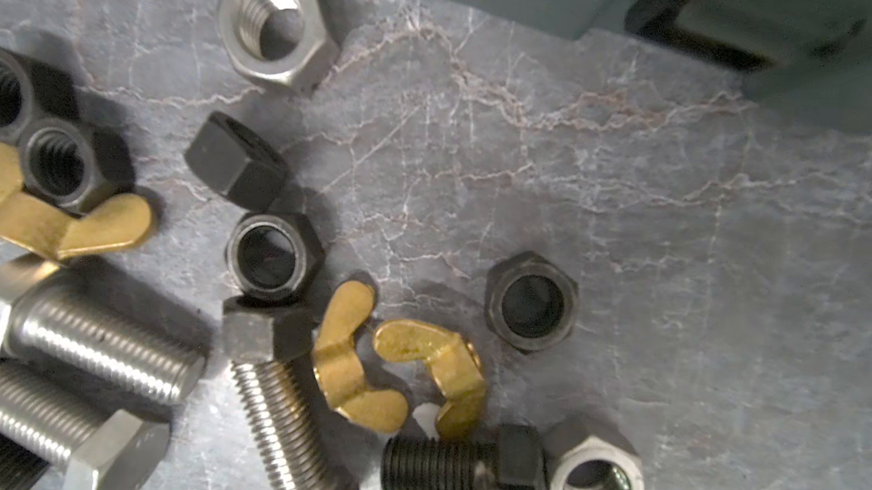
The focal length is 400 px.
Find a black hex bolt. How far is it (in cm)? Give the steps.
Pixel: (427, 471)
Edges: (380, 478), (543, 483)
Span in pixels = sqrt((543 - 380)^2 + (483 - 478)^2) = 163 px
Physical span ≈ 4.1 cm
Depth = focal length * physical span / span in pixels = 400 * 4.1 / 163 = 10.1 cm
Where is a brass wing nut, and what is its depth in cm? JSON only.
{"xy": [60, 236], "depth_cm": 10.2}
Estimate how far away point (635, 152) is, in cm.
10.0
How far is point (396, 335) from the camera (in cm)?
10.2
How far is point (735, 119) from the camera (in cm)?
9.7
